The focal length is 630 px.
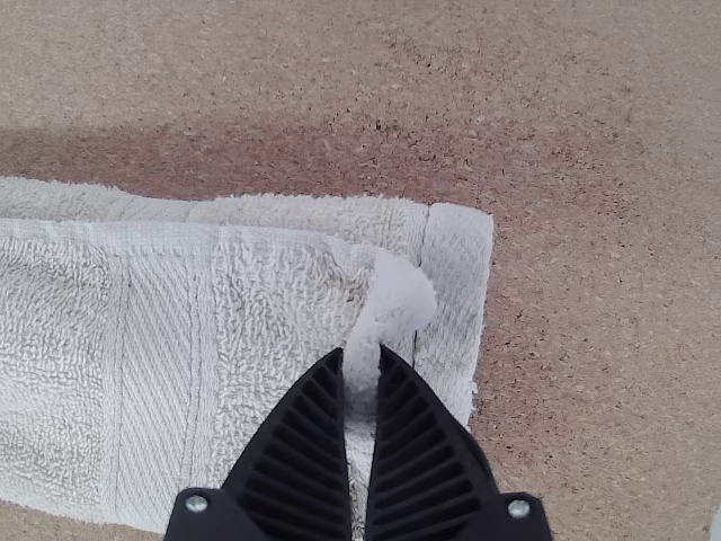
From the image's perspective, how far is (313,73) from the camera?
0.165 meters

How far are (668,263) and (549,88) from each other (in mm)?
62

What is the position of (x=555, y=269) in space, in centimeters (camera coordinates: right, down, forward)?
(5.1, -0.4, 16.2)

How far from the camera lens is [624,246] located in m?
0.163

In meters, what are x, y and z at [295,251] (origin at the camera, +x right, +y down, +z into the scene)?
(-0.017, -0.008, 0.145)

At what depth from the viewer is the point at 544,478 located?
0.157m

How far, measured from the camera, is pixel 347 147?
16.4 cm

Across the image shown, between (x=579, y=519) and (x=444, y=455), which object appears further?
(x=579, y=519)

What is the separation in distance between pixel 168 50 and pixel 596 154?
13.0 cm

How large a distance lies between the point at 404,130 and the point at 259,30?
53 mm

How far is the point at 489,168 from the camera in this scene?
16.4 cm

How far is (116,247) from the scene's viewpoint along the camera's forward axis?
144 mm

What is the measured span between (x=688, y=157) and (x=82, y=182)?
18.4 cm

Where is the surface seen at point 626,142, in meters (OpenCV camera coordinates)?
(0.077, -0.042, 0.166)

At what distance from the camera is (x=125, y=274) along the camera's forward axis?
144 mm

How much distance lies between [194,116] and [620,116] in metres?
0.125

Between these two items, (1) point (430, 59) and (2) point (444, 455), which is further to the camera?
(1) point (430, 59)

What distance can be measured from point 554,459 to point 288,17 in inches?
5.80

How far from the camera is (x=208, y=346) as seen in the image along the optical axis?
0.472 ft

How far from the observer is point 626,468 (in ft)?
0.517
